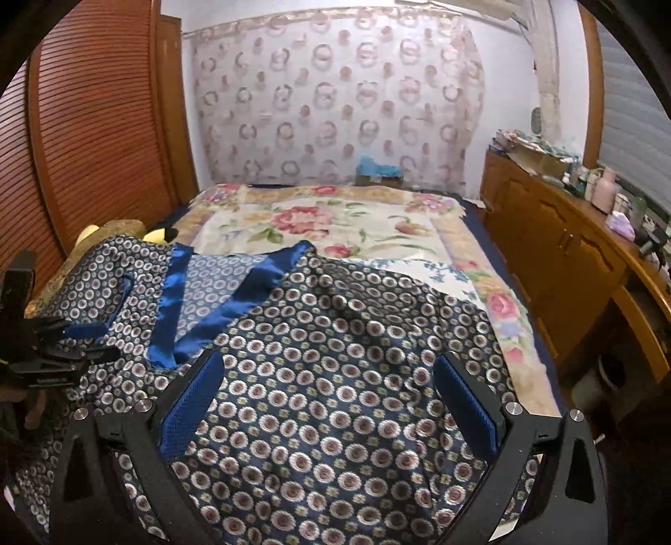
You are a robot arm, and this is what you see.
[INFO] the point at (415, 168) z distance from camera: 178.6 centimeters
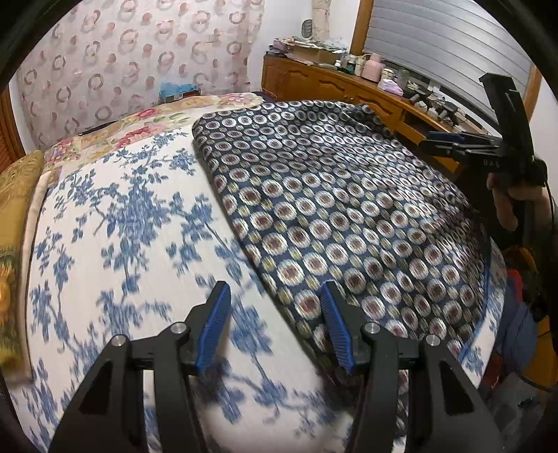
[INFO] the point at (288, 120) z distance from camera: 25.0 centimeters
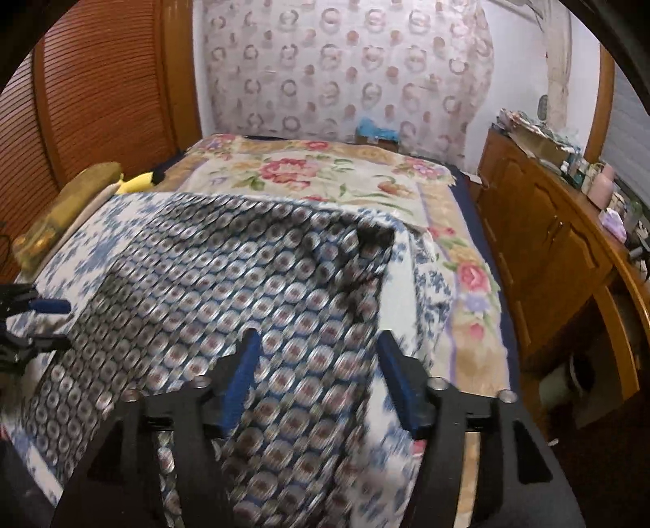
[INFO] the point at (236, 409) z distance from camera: 7.1 centimeters
